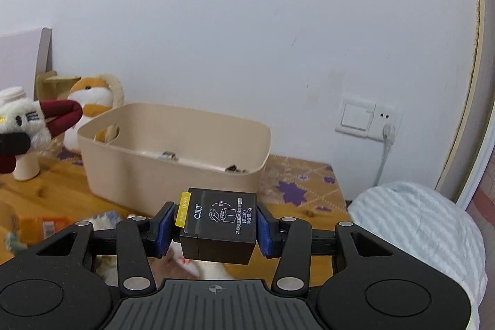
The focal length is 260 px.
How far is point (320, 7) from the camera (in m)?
0.470
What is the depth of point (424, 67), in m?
0.462
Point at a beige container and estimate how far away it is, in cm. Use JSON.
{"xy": [126, 173], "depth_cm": 34.8}
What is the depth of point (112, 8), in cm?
54.4
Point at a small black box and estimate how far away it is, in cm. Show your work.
Position in the image: (221, 220)
Opposite edges: (185, 223), (255, 229)
Apparent size = sqrt((255 - 185)^2 + (229 - 223)^2) = 70 px
Physical size ≈ 3.3 cm
Distance = focal length * physical size / apparent size = 260 * 3.3 / 70 = 12.3 cm
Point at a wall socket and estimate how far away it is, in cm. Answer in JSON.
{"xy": [383, 115], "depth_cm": 53.1}
